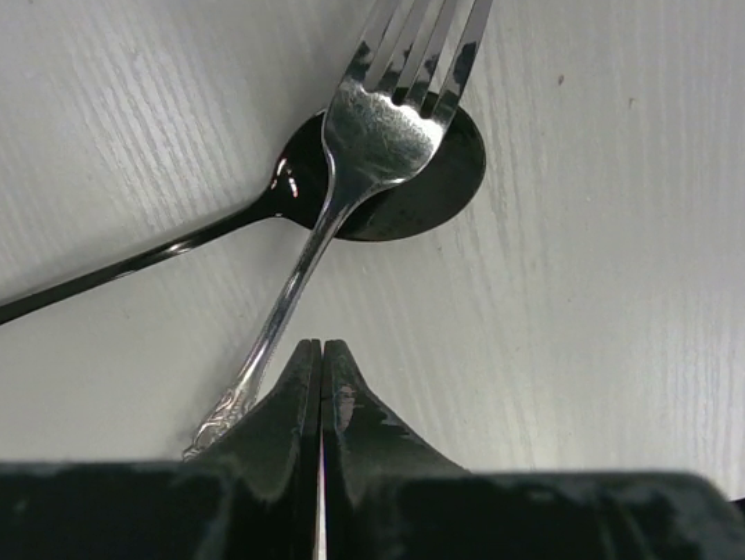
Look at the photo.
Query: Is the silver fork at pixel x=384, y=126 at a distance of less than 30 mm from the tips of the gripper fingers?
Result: No
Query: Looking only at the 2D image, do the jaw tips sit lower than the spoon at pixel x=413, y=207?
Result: Yes
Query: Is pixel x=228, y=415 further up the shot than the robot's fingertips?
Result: No
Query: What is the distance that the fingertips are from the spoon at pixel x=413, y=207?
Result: About 4.2 cm
